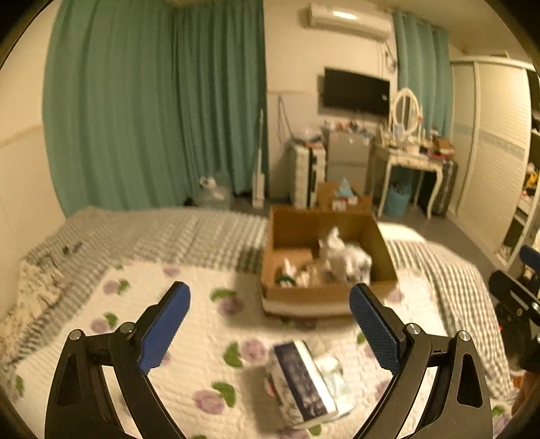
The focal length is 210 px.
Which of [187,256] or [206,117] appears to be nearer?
[187,256]

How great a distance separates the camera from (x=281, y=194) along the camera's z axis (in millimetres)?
2260

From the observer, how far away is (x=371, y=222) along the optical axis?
15.91 inches

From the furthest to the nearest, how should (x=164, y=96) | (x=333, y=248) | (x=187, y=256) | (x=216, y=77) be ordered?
(x=216, y=77)
(x=164, y=96)
(x=187, y=256)
(x=333, y=248)

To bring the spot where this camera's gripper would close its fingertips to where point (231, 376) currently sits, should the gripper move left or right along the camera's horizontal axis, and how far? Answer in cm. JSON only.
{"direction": "left", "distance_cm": 5.5}

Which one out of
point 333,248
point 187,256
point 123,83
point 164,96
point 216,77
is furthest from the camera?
point 216,77

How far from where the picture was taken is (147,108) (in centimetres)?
124.2

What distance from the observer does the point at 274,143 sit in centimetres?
199.7

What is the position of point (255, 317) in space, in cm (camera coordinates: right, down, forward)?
(-2.1, 15.6, 33.8)

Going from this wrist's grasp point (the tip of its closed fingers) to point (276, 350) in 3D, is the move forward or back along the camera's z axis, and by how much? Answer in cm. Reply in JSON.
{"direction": "forward", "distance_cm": 9.1}

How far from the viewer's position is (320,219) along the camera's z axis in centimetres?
41.0

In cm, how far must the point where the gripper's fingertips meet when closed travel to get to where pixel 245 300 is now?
25.5

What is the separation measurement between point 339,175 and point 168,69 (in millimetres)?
1953

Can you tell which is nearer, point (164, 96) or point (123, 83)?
point (123, 83)

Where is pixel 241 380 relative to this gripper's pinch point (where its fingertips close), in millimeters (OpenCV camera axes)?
(-39, 191, 115)

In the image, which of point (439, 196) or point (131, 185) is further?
point (439, 196)

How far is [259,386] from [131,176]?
1450 millimetres

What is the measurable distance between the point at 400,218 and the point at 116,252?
2274 mm

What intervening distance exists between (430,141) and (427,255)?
214.8cm

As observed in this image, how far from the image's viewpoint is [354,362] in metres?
0.267

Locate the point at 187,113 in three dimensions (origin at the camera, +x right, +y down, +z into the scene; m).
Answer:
(-0.821, -1.163, 1.804)

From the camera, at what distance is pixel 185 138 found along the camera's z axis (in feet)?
6.291

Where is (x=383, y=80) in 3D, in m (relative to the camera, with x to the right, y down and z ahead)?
(1.179, -1.490, 1.480)

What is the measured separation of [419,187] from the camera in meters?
1.980

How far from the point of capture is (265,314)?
0.343m

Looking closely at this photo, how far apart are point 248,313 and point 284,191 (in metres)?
1.985

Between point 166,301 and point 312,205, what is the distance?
1890 millimetres
